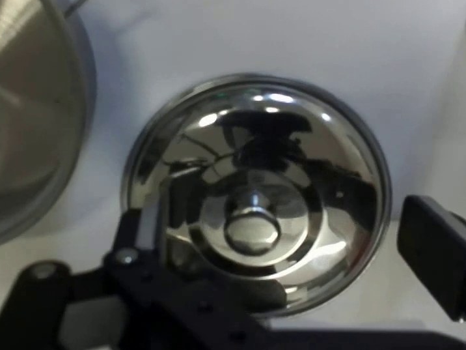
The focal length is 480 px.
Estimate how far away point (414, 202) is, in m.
0.155
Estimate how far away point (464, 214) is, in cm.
16.5
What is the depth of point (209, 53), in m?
0.157
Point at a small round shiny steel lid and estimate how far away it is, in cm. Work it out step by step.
Position in the image: (258, 158)
Endpoints: (146, 128), (377, 248)
Size in pixels = √((377 − 146)² + (248 − 128)²) = 260 px
Real size ≈ 9.2 cm
Distance from the camera = focal length × real size / size in pixels = 480 × 9.2 / 260 = 17.0 cm
